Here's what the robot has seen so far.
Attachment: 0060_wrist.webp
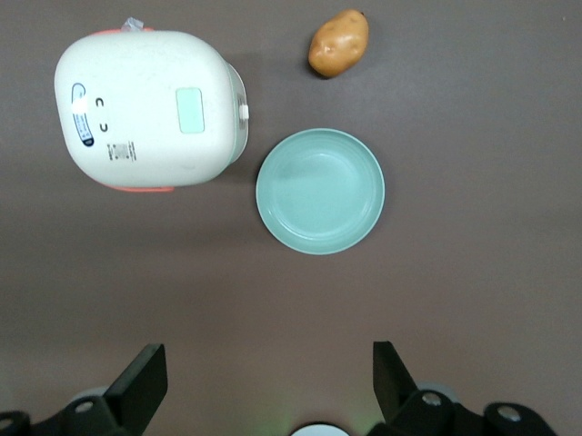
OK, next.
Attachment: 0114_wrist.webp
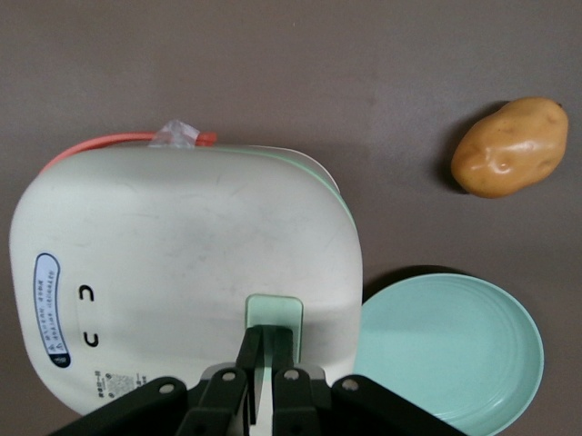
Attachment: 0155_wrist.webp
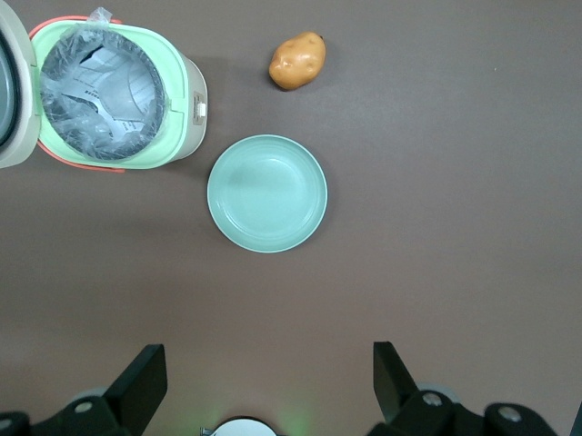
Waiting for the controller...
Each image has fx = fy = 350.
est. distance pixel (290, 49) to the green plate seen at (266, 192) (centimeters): 22.6
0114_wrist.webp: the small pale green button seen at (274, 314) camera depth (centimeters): 16.2
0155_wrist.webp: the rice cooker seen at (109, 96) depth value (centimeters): 38.4
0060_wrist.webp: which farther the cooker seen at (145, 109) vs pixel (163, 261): pixel (163, 261)
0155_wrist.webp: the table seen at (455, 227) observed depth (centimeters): 61.8
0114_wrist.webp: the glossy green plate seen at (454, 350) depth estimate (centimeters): 35.6
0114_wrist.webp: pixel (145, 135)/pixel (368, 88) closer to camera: pixel (145, 135)
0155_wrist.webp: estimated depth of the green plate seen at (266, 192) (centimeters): 59.8
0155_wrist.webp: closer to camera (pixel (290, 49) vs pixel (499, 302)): pixel (290, 49)
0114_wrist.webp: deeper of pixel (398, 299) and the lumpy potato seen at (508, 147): pixel (398, 299)
